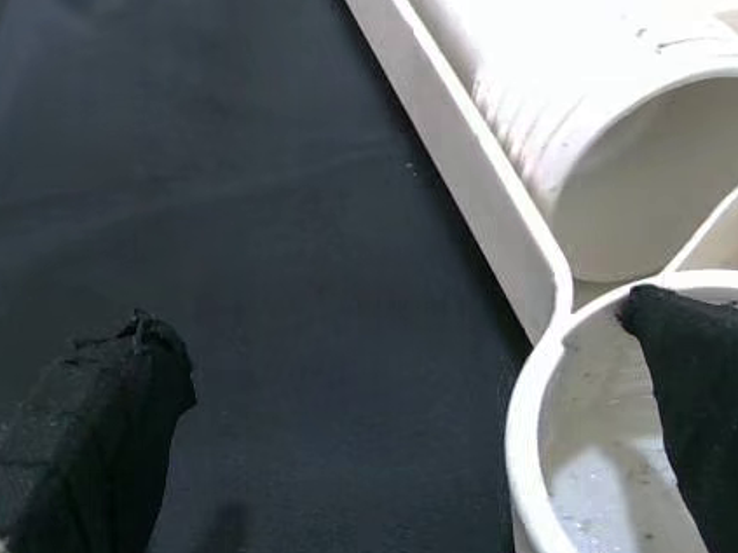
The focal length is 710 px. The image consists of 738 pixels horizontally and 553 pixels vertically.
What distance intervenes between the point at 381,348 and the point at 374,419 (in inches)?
0.80

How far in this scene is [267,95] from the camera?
0.829 feet

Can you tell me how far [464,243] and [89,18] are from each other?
0.668ft

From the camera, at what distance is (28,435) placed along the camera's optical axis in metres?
0.068

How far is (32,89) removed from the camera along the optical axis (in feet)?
0.896

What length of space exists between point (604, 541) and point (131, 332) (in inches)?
3.73

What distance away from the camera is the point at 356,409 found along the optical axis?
170 millimetres

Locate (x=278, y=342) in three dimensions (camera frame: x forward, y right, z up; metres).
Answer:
(0.186, -0.024, -0.017)

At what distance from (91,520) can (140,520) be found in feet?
0.040

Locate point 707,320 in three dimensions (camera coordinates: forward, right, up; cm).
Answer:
(8.8, 4.2, -0.5)

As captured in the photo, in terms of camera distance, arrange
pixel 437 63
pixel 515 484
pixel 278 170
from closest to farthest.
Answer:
pixel 515 484 < pixel 437 63 < pixel 278 170

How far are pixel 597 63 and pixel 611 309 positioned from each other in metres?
0.057

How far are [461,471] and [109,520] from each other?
97 mm

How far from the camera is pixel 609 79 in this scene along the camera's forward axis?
0.442 feet

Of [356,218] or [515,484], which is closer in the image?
[515,484]

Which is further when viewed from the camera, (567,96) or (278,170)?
(278,170)

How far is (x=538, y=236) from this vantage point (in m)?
0.133

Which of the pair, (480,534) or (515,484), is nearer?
(515,484)

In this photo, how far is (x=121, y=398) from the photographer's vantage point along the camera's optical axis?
0.255 ft

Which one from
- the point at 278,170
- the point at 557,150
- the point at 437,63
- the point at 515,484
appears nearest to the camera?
the point at 515,484

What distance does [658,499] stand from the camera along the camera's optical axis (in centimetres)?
13.5

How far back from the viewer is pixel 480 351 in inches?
6.90

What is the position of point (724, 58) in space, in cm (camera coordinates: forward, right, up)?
(12.6, 6.3, 3.9)
